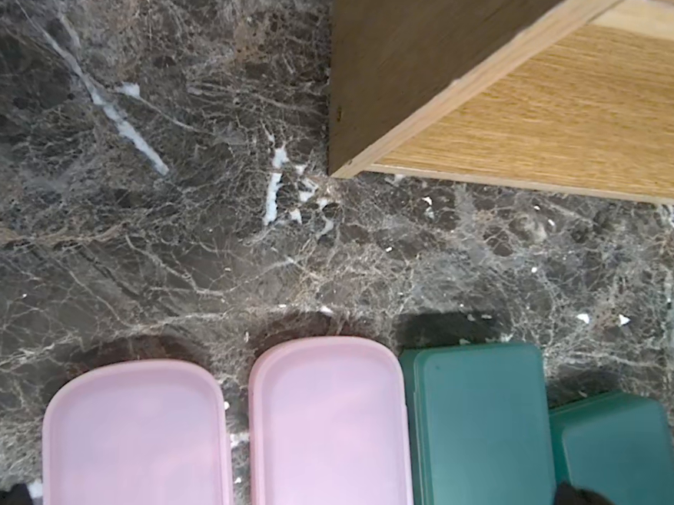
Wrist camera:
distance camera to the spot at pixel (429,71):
172 millimeters
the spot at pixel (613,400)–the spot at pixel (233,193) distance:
227 millimeters
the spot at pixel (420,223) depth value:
289 millimeters
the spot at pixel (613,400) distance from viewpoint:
292 millimeters
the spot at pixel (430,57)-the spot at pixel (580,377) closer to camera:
the spot at pixel (430,57)
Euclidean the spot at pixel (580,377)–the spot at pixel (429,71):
215 millimeters
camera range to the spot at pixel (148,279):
240 millimeters
